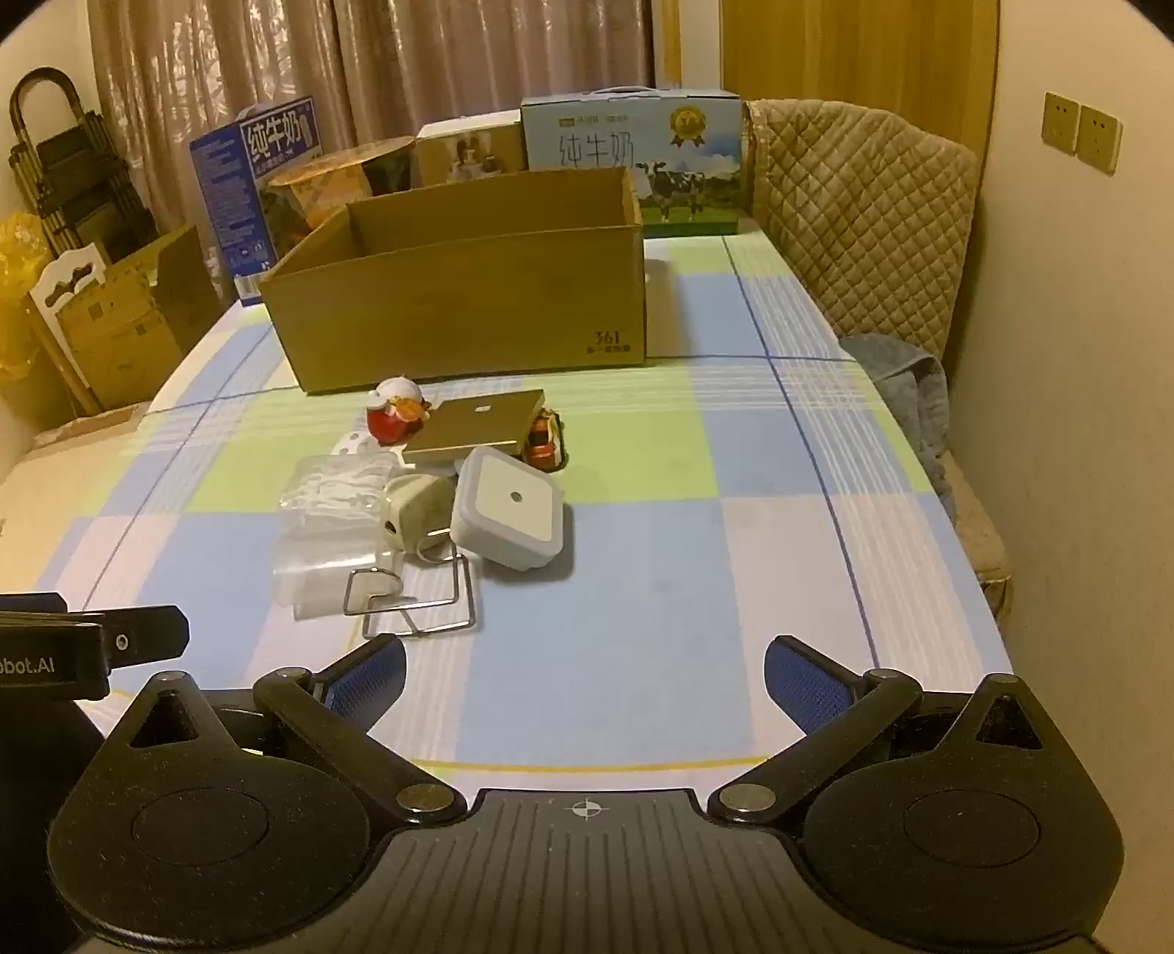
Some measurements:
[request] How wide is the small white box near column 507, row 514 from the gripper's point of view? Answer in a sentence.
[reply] The true width of the small white box near column 507, row 514 is 6.5 centimetres.
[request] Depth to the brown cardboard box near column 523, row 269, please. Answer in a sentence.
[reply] From the lens, the brown cardboard box near column 523, row 269 is about 38.9 centimetres away.
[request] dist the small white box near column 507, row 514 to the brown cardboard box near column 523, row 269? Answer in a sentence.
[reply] The actual distance between the small white box near column 507, row 514 and the brown cardboard box near column 523, row 269 is close to 20.6 centimetres.
